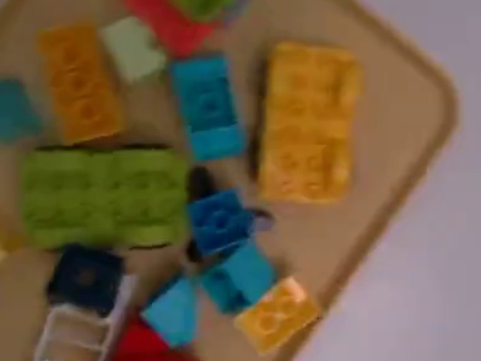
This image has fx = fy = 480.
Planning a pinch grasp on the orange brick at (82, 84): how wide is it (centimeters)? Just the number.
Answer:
4
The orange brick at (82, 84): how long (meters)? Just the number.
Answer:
0.06
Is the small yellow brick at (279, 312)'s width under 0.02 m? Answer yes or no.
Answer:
no
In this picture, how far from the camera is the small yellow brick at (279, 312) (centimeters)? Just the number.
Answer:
30
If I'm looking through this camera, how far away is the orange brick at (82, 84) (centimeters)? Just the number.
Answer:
28
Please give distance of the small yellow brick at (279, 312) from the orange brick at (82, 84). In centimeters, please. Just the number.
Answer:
18
